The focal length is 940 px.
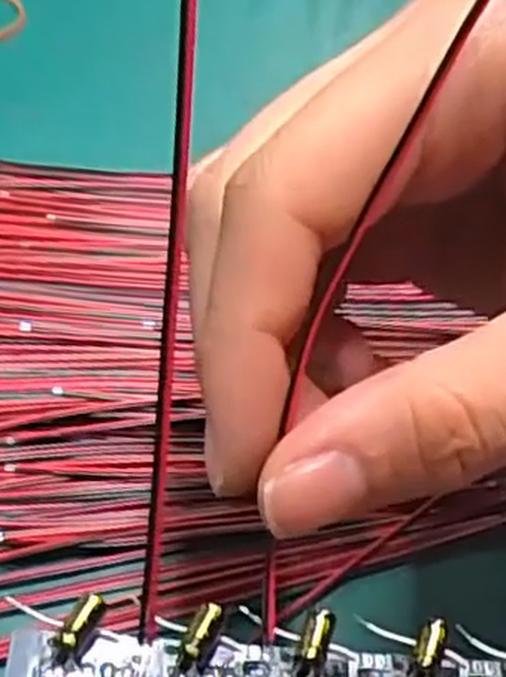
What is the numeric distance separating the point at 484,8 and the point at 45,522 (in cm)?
12.7

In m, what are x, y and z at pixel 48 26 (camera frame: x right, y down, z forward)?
(-0.069, -0.104, 0.327)

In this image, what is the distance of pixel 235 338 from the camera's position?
0.416 feet

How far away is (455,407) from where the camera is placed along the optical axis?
0.12 m

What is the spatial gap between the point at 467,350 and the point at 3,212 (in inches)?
6.19

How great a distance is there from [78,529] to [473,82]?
11.7cm

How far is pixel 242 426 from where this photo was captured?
128 mm

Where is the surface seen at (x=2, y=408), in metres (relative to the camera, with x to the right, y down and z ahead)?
(-0.054, 0.015, 0.201)

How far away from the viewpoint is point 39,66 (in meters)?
0.32

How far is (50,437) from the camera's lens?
200mm

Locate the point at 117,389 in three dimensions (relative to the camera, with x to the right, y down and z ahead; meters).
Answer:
(-0.030, 0.011, 0.207)

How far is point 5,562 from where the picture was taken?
7.33 inches

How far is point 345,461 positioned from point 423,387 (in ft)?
0.05

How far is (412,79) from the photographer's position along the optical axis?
12.6 cm

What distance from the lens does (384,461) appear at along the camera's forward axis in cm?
12.4

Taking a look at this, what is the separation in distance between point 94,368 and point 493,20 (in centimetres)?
11.7

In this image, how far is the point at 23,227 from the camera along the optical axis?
243 mm

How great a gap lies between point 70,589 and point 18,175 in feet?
0.41
